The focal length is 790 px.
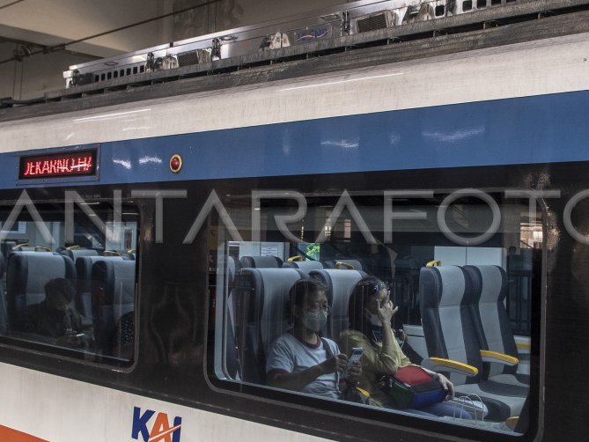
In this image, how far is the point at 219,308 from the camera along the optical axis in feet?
11.3

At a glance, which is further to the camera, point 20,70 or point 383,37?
point 20,70

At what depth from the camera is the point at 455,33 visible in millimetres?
2956

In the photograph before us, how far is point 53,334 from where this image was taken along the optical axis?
4.46 metres

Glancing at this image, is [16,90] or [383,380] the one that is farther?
[16,90]

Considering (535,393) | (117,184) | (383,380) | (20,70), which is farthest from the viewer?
(20,70)

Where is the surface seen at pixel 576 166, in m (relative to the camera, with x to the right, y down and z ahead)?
(0.85, -0.16, 2.37)

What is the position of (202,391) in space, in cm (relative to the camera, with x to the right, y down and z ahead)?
(-40, 74, 348)

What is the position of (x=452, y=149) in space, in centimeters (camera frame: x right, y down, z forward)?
(53, -24, 266)

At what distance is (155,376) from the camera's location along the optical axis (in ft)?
12.2

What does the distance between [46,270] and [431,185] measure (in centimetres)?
266

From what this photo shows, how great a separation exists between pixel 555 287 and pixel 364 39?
134cm

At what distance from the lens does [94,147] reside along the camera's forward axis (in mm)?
4168

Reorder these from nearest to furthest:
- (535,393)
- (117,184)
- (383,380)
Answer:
(535,393), (383,380), (117,184)

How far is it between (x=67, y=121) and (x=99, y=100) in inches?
9.0

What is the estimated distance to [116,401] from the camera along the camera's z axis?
12.9 ft

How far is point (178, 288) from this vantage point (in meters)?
3.63

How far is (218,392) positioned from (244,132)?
111 centimetres

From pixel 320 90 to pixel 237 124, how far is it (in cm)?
46

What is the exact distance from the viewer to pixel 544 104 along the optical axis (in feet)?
8.10

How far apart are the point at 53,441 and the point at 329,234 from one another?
2256 millimetres

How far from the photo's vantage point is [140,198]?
12.7 ft

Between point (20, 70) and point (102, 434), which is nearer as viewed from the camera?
point (102, 434)
